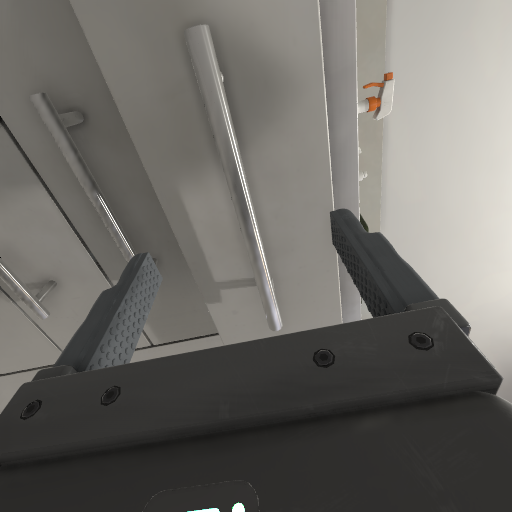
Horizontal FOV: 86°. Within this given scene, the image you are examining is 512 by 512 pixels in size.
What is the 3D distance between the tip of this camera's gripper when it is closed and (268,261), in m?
0.09

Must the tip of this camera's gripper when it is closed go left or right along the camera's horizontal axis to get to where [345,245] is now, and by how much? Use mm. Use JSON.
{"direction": "right", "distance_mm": 49}

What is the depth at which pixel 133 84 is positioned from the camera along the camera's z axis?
166 mm

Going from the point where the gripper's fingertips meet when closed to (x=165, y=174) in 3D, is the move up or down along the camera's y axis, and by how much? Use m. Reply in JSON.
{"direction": "up", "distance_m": 0.053}

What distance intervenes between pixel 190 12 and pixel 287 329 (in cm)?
26.3

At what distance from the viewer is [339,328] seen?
0.07 meters

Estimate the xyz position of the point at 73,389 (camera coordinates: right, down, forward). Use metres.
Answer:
(-0.046, 0.033, 0.069)

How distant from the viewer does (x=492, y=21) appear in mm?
730

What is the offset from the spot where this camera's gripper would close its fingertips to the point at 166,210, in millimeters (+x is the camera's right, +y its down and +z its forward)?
(-61, -30, 58)

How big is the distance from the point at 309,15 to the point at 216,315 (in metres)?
0.24

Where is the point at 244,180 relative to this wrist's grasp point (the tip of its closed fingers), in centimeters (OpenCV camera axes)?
(0.2, -3.9, 0.5)

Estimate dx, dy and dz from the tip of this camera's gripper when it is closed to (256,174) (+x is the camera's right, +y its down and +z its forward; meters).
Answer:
(0.009, -0.054, 0.045)

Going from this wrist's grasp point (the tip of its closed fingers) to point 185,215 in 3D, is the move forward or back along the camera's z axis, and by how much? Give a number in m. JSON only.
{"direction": "forward", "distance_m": 0.061}

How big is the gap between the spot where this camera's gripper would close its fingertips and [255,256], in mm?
33

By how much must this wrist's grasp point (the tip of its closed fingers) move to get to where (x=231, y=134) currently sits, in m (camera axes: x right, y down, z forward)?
(-0.005, -0.059, -0.009)

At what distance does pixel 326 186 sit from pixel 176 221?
0.12 metres

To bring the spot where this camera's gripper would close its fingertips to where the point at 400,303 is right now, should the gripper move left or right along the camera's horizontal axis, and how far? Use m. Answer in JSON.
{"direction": "right", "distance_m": 0.053}

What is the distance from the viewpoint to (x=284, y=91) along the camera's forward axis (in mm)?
172

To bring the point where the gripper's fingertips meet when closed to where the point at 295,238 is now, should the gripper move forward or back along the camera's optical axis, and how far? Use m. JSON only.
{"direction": "forward", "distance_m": 0.076}

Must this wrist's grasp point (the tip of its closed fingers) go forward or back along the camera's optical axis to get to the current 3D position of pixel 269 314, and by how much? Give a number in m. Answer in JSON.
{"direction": "forward", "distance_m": 0.063}
